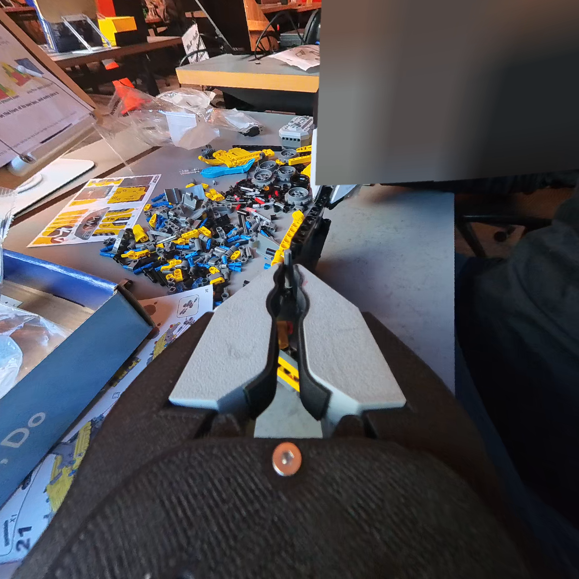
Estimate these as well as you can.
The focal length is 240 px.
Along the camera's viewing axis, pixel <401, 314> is 0.234 meters out.
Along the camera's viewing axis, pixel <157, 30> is 3.944 meters out.
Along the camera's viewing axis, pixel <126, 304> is 0.189 meters out.
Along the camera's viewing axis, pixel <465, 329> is 0.281 meters out.
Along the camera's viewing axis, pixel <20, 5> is 3.635 meters out.
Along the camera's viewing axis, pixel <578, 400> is 0.181 meters out.
